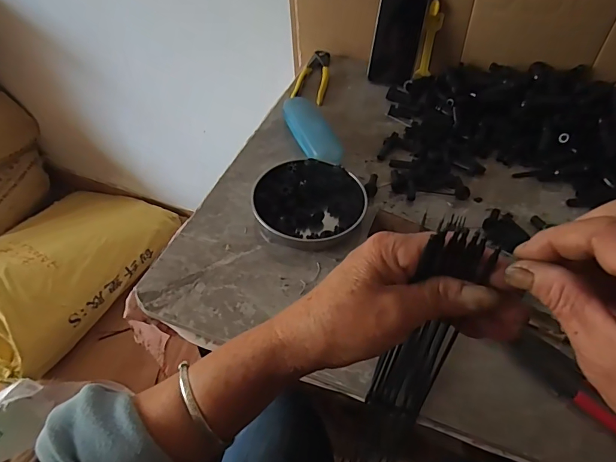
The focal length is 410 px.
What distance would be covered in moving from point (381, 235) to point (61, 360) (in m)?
1.236

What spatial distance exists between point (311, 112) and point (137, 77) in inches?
34.23

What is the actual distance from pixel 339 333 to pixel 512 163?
505mm

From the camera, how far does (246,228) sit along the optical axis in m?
0.508

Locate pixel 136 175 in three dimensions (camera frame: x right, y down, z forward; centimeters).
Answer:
(-62.0, -20.2, 148.0)

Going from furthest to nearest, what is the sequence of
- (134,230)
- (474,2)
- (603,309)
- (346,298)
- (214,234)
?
(134,230)
(474,2)
(214,234)
(346,298)
(603,309)

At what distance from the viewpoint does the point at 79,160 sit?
1469 millimetres

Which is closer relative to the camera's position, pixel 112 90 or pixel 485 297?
pixel 485 297

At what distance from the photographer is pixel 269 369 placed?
23.3 centimetres

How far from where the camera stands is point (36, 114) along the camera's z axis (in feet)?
4.525

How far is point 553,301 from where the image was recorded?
197mm

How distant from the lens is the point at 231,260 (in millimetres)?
475

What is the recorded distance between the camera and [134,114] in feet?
4.432

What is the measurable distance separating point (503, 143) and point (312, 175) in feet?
1.019

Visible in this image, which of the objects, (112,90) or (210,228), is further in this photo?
(112,90)

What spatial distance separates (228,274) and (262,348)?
0.239 m

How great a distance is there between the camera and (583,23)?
25.36 inches

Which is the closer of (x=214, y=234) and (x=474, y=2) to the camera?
(x=214, y=234)

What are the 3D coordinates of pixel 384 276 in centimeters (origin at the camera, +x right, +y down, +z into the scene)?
(4.4, 2.6, 23.2)

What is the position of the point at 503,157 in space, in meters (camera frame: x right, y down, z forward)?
(0.294, -0.110, 0.615)

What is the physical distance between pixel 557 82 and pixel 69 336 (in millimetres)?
1290

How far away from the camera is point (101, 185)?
1.533m

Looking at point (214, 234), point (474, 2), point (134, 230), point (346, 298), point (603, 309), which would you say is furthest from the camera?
point (134, 230)
